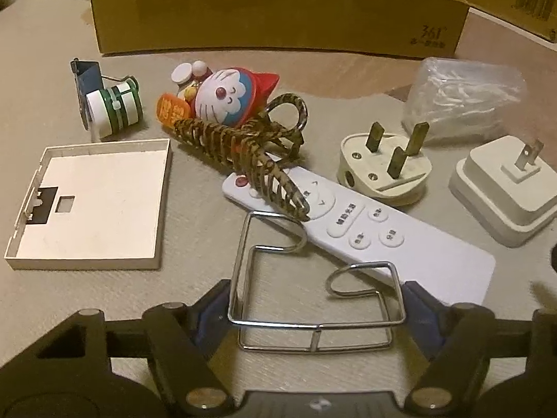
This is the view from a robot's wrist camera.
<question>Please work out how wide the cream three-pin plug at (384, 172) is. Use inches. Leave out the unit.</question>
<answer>2.1</answer>
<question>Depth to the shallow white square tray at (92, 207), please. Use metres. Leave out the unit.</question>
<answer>0.186</answer>
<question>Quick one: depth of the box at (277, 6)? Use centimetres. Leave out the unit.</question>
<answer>28.8</answer>
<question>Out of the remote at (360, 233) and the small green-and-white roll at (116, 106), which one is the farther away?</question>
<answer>small green-and-white roll</answer>
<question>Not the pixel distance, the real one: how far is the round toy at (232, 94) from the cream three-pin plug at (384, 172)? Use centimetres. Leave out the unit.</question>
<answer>9.5</answer>
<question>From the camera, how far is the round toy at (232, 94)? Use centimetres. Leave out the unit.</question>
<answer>20.6</answer>
